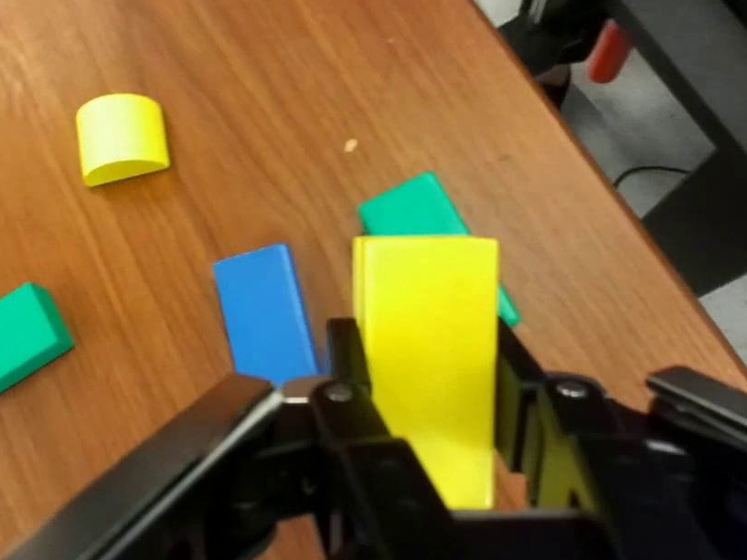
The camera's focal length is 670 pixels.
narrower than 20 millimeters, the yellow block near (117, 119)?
nope
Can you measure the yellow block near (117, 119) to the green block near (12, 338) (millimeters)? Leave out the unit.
96
